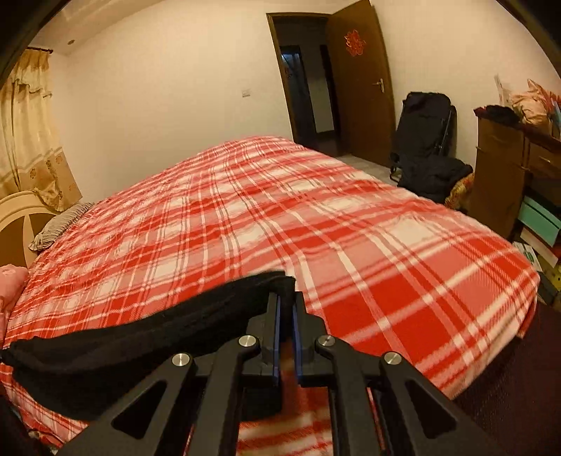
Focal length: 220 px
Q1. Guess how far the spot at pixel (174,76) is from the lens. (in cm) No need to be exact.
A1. It's roughly 154 centimetres from the lens.

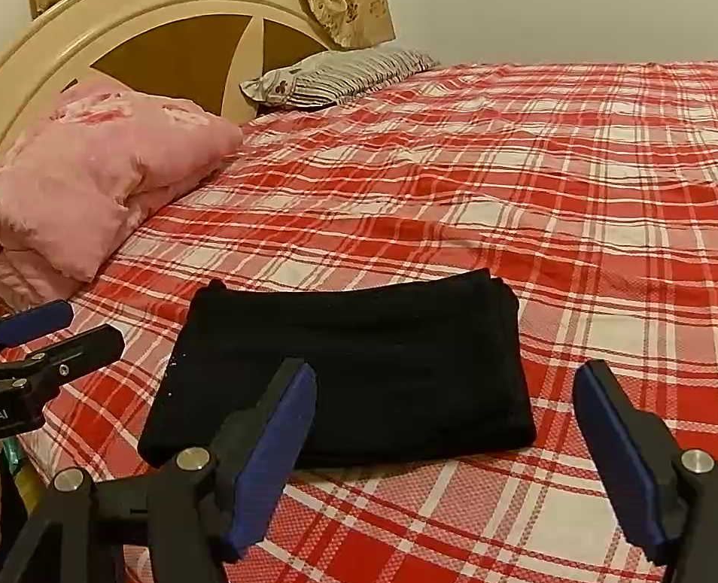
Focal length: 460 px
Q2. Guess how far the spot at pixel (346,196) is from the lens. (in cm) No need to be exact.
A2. It's roughly 63 centimetres from the lens.

